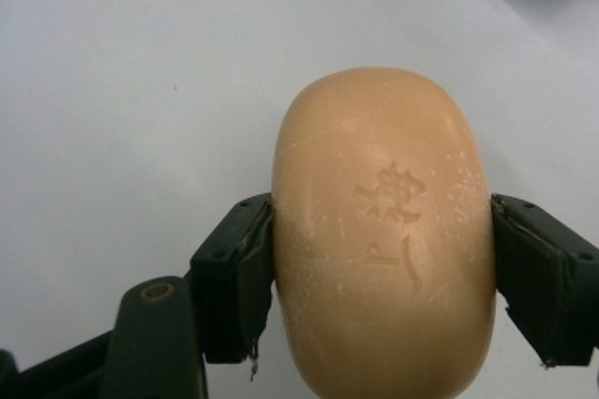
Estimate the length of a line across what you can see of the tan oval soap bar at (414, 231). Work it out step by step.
True span ≈ 5.1 cm
Edge pixels: (275, 239), (491, 228)
Span in pixels = √((491 - 275)² + (239 - 228)²) = 216 px
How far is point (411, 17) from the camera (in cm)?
20.3
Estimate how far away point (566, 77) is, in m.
0.204
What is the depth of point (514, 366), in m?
0.174
